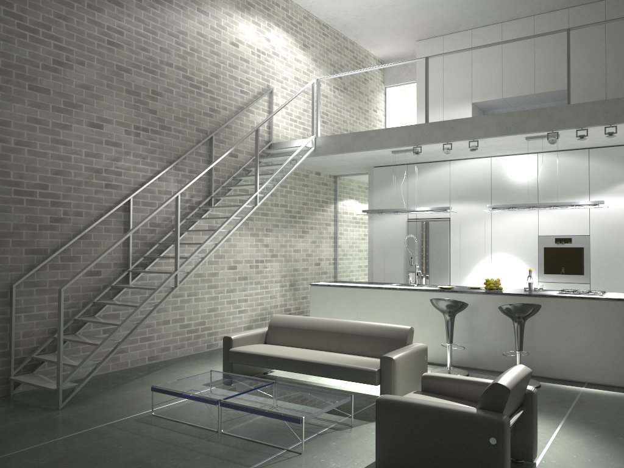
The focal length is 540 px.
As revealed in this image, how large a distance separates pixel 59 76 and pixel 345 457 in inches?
198

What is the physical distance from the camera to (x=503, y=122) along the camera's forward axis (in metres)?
7.07

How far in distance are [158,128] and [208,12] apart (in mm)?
2097

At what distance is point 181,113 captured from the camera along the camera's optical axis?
24.7ft

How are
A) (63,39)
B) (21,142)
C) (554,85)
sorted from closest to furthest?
(21,142) < (63,39) < (554,85)

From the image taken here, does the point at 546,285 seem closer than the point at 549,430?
No

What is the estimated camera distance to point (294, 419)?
4.00 meters

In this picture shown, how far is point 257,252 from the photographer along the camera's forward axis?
889cm

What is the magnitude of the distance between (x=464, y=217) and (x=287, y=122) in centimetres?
350

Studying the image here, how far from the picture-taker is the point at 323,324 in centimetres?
610

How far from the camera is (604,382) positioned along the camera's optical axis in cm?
601

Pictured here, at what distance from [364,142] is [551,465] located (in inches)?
213

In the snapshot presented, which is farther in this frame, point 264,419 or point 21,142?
point 21,142

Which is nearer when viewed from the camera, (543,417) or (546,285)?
(543,417)

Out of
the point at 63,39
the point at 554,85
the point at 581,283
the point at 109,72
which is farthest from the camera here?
the point at 554,85

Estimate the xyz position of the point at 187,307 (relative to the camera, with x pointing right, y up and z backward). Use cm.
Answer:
(-174, -103, -760)

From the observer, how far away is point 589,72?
9797 millimetres

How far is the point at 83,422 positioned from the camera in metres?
4.67

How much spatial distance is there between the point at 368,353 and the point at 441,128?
3.52 meters

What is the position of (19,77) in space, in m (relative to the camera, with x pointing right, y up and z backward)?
(-3.06, 1.64, -5.66)

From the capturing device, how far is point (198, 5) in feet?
25.7

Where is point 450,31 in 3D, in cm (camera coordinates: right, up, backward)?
(285, 418, -1117)

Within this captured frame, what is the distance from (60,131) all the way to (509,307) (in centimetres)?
535
